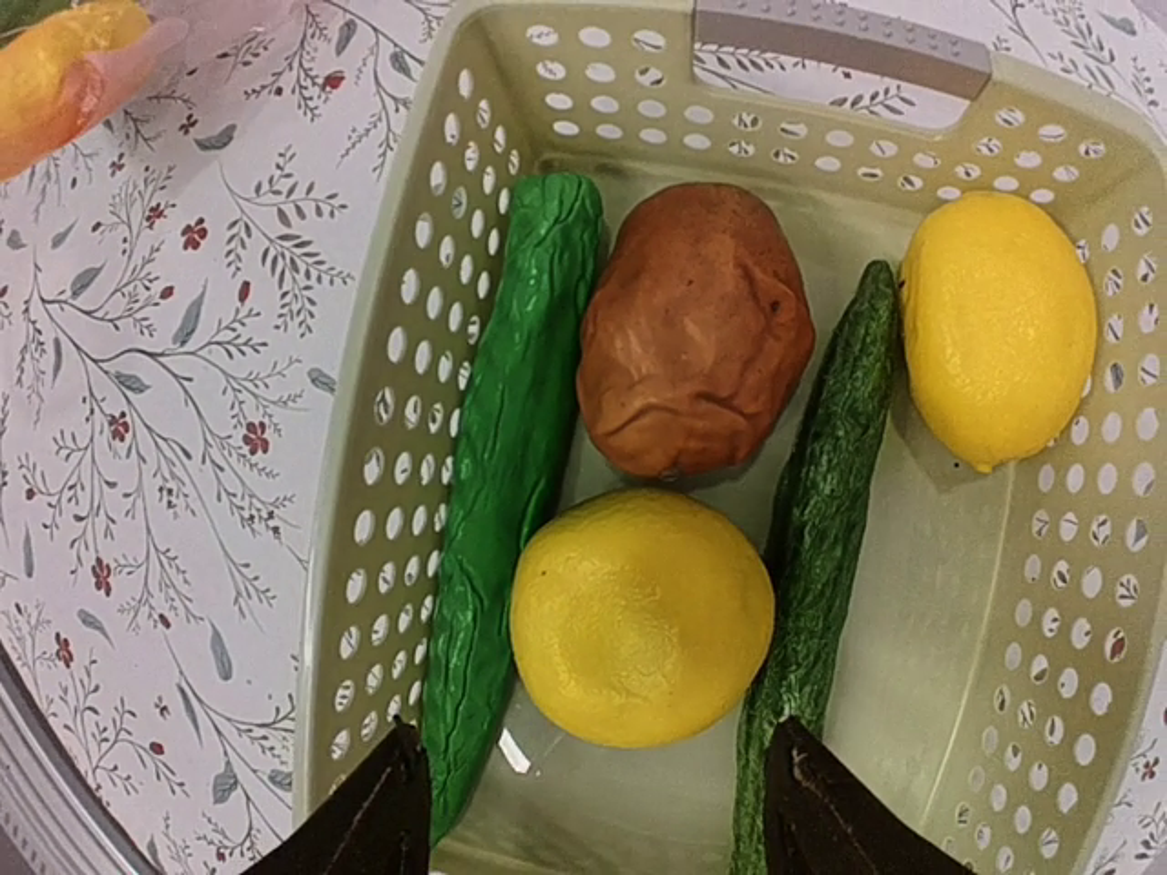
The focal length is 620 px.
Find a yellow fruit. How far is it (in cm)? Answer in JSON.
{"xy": [642, 602], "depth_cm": 14.5}
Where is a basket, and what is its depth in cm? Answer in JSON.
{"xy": [1003, 638], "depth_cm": 16.9}
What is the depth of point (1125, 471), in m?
0.125
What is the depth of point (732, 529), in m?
0.159
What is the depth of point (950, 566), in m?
0.184
